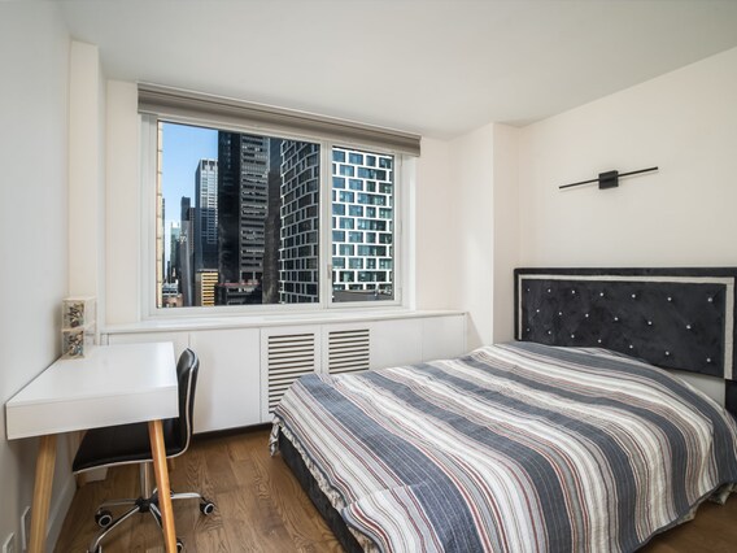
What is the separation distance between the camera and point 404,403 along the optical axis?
220 cm

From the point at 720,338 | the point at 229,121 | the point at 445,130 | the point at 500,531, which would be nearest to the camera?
the point at 500,531

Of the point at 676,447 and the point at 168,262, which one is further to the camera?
the point at 168,262

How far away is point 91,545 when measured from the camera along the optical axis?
1.75 m

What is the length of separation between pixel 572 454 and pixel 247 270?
2.78 meters

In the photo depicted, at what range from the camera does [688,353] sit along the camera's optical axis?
2346 millimetres

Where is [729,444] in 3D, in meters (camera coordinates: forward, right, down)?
(2.05, 1.89, 0.88)

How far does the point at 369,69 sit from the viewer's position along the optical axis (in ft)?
8.67

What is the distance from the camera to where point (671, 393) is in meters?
2.10

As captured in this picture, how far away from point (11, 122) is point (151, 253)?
1708 millimetres

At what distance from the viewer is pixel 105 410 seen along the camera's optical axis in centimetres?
148

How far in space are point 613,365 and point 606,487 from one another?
1.07 metres

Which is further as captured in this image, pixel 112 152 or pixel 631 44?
pixel 112 152

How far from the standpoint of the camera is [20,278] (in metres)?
1.59

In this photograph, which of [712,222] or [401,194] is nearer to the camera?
[712,222]

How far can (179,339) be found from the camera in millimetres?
2769

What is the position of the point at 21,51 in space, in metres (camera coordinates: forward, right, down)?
(1.60, -1.32, -0.86)

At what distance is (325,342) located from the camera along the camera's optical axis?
3.25m

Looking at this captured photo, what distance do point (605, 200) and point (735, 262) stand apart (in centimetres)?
92

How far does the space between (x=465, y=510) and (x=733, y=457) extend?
1779 mm

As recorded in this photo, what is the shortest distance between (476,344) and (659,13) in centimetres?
267

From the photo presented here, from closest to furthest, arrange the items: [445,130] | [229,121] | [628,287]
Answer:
[628,287]
[229,121]
[445,130]

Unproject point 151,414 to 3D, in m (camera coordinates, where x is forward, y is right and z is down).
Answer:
(1.54, -0.80, 0.51)
